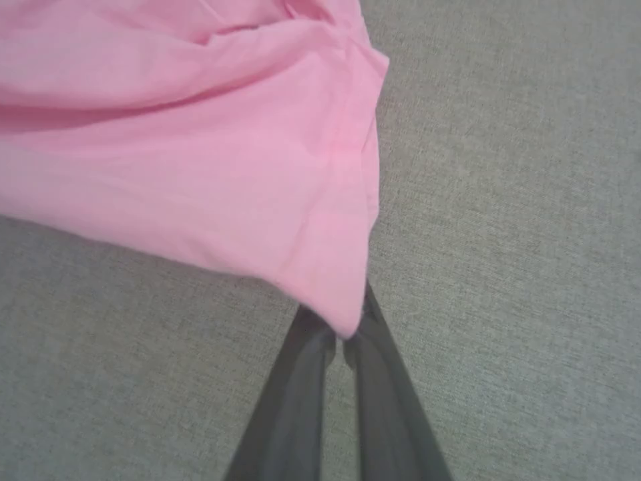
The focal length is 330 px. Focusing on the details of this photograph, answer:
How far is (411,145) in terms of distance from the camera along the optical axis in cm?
16.2

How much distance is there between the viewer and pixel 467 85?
17.6cm

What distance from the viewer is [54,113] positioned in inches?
5.65

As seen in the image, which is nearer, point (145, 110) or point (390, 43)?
point (145, 110)

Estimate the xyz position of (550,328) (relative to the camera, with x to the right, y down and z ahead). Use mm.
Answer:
(98, 37, 136)

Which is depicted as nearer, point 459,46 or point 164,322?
point 164,322

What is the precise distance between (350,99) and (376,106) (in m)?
0.020

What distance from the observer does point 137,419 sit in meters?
0.129

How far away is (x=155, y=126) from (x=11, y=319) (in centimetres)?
10.6

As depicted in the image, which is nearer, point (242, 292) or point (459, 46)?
point (242, 292)

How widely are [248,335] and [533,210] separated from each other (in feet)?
0.464

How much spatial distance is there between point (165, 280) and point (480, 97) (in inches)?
7.20

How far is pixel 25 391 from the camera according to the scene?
0.438 feet

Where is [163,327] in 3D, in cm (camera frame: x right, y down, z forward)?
(-6.5, 3.6, 13.8)

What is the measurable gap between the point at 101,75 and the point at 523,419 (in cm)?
22.8

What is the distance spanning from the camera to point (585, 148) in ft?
0.541

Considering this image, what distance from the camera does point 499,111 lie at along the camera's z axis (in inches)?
6.72

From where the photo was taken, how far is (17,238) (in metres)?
0.150

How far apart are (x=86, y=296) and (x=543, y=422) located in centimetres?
19.6

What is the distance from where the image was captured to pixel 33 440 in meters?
0.129

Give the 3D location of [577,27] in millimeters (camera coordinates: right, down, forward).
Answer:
(165, -136, 199)
